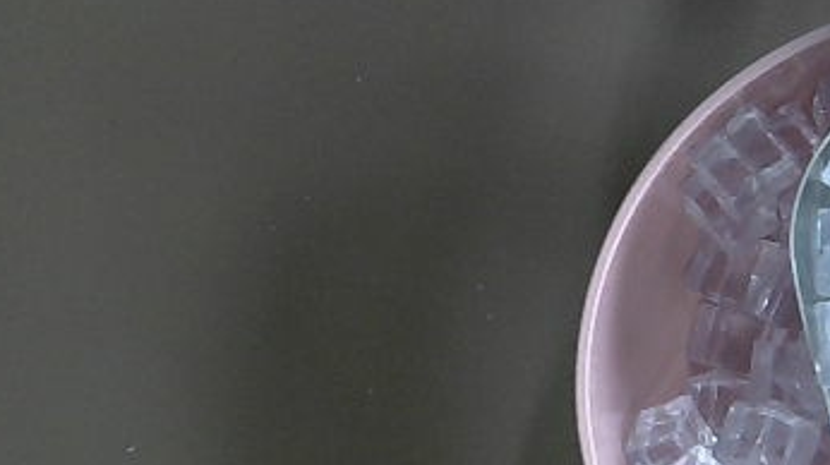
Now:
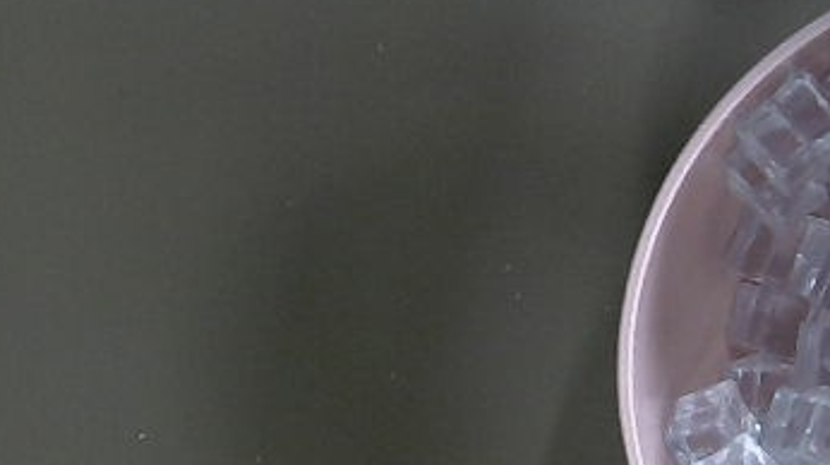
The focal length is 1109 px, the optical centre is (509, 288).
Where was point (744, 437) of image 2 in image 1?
[699, 448]
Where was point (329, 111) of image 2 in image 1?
[311, 139]
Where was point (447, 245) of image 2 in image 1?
[422, 267]
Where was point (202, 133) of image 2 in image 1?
[189, 160]
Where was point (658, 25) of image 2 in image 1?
[622, 58]
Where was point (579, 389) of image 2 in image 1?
[548, 403]
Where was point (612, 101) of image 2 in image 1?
[579, 131]
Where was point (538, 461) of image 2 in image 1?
out of view
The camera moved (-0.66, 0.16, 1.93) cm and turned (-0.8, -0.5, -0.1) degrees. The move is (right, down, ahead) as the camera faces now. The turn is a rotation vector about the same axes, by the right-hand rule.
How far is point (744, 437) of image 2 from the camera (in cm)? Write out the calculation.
Match in image 1: (699, 448)
Lens distortion: small
Without the rotation = (699, 448) rotated by (0.8, 0.5, 0.1) degrees = (708, 433)
Shift in x = 708 - 744 = -36 px
Pixels from centre = 708 - 509 = 199 px
Depth = (focal length * move right - pixels from centre * move ahead) / shift = (1109 * (-0.66) - 199 * 1.93) / (-36) = (-731.94 - 384.07) / (-36) = -1116.01 / (-36) = 31.0 cm
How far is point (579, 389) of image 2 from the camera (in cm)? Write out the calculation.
Match in image 1: (548, 403)
Lens distortion: small
Without the rotation = (548, 403) rotated by (0.8, 0.5, 0.1) degrees = (557, 387)
Shift in x = 557 - 579 = -22 px
Pixels from centre = 557 - 509 = 48 px
Depth = (focal length * move right - pixels from centre * move ahead) / shift = (1109 * (-0.66) - 48 * 1.93) / (-22) = (-731.94 - 92.64) / (-22) = -824.58 / (-22) = 37.5 cm
